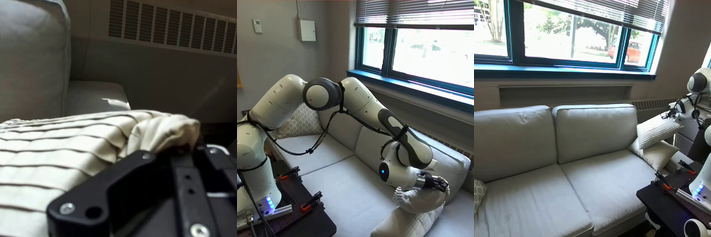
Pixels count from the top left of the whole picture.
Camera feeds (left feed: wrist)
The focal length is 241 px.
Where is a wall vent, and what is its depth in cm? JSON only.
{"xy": [185, 30], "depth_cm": 81.6}
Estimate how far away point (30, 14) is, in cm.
41.9
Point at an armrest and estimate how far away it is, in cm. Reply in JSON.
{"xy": [96, 93], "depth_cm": 75.3}
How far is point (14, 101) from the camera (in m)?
0.445
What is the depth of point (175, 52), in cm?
83.7
